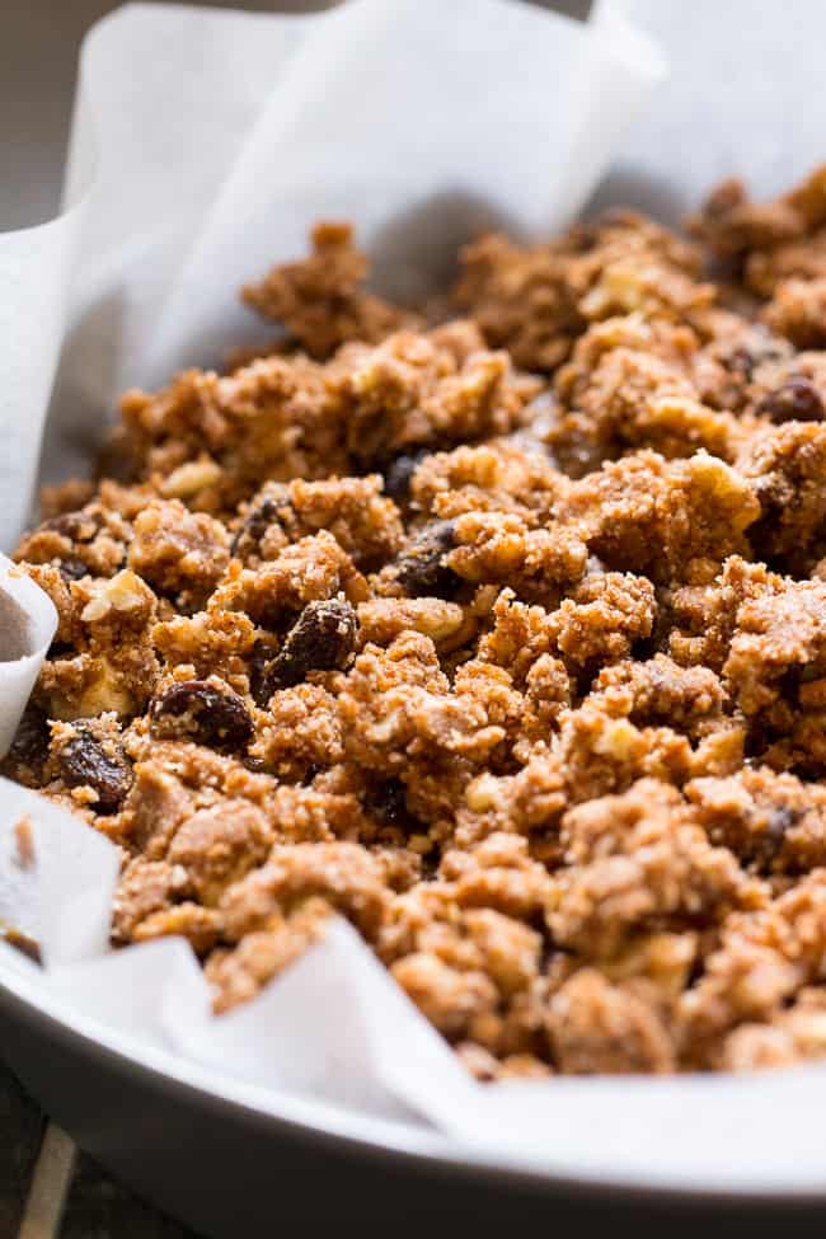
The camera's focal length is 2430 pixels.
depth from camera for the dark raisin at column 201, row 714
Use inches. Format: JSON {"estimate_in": 12.0}
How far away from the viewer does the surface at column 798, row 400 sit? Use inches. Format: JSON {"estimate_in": 13.6}
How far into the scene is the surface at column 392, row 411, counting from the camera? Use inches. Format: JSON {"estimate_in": 13.8}
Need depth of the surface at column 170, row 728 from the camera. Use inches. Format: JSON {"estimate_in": 12.0}
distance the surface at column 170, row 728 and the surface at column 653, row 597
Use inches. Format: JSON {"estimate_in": 2.6}
